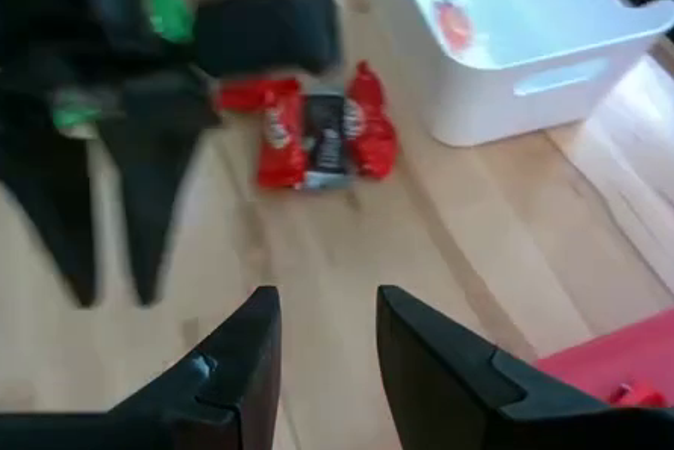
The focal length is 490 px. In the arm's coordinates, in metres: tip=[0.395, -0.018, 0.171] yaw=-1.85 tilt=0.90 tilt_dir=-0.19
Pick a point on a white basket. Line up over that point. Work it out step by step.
White basket: at (546, 34)
Going straight down, the gripper lands at: (348, 430)
Offset right in the picture ≈ 0.165 m
Offset up in the picture ≈ 0.274 m
Picture right, in the arm's axes = (cos(yaw), sin(yaw)) = (cos(-1.85), sin(-1.85)) = (-0.276, -0.961)
Picture up, in the arm's axes = (-sin(yaw), cos(yaw)) = (0.961, -0.276)
Move = offset right × picture right + offset up × picture up = 0.165 × (-0.276, -0.961) + 0.274 × (0.961, -0.276) = (0.218, -0.234) m
Target = tip + move = (0.395, -0.018) + (0.218, -0.234) = (0.613, -0.252) m
Length of the move = √(0.218² + (-0.234)²) = 0.320 m
Lined up to begin with (within 0.02 m)? 0.320 ≥ 0.02, so no
